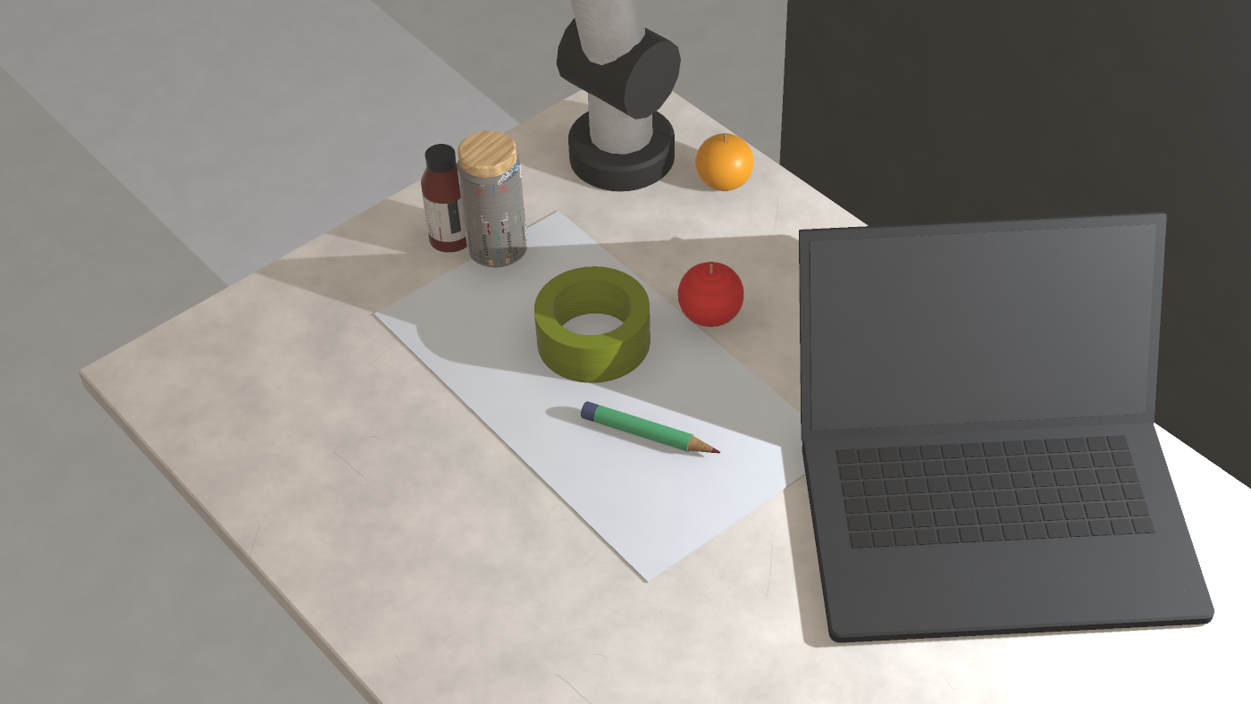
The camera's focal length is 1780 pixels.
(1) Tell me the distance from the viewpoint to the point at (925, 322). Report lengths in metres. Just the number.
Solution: 1.59
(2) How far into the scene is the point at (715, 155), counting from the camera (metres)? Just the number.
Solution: 1.85
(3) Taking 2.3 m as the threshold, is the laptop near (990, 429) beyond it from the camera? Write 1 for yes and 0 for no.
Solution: 0
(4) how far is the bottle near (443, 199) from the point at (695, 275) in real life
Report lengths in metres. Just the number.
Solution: 0.27
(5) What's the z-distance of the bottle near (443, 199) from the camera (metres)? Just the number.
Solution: 1.78
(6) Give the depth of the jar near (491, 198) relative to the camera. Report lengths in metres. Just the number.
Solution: 1.74
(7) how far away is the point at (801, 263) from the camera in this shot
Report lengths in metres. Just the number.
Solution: 1.57
